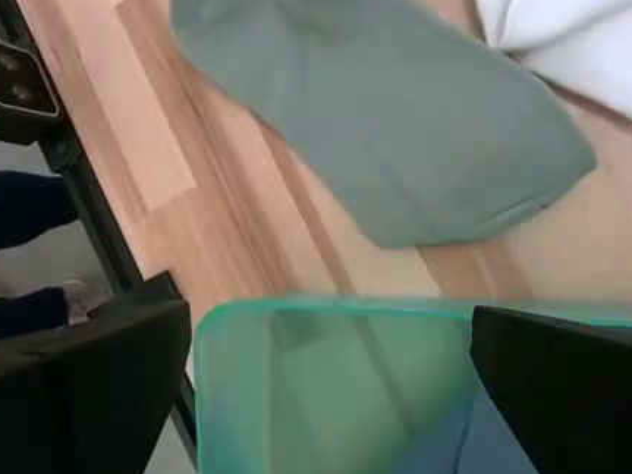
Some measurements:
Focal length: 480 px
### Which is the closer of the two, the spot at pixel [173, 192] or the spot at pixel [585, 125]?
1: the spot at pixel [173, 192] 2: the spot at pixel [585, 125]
2

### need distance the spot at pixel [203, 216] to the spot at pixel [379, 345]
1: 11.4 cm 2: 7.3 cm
1

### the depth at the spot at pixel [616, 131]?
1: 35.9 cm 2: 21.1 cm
2

